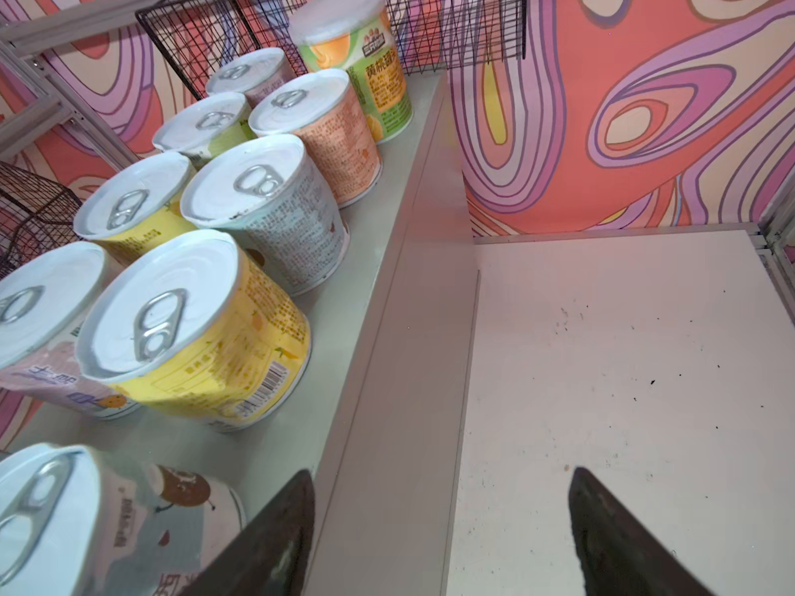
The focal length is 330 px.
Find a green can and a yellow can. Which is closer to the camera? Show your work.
Green can: pixel (341, 32), depth ~ 23.3 cm
Yellow can: pixel (195, 338), depth ~ 13.0 cm
Compare the depths: 13.0 < 23.3
Closer to the camera: yellow can
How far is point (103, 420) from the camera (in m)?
0.196
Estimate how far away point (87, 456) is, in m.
0.107
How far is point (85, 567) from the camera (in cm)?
9.0
